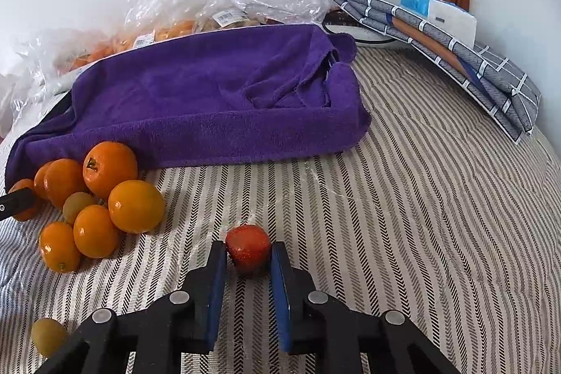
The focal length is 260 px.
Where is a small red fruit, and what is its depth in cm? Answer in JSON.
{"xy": [248, 245], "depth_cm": 11.3}
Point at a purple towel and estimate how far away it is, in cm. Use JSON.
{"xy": [258, 94], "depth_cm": 21.3}
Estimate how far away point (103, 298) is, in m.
0.120
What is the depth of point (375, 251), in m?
0.120
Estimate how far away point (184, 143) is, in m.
0.166
